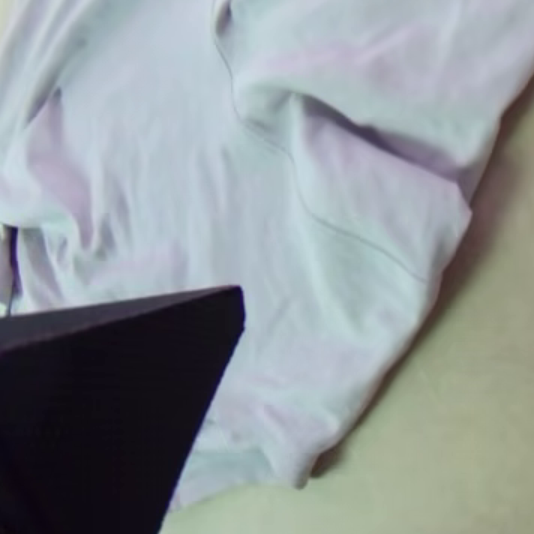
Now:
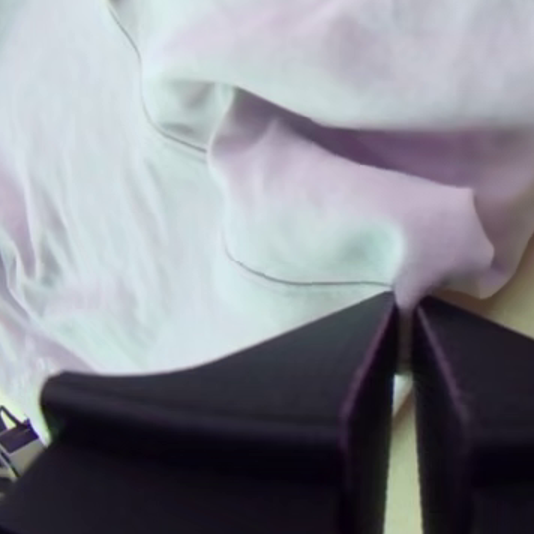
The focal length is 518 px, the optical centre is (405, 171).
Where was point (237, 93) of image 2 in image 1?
[307, 100]
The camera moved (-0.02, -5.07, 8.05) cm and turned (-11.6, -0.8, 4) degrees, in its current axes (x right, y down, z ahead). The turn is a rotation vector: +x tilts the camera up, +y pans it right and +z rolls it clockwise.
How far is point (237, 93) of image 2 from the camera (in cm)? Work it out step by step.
Same point in image 1: (307, 100)
Lens distortion: too large to triangulate
Depth ≈ 12.8 cm
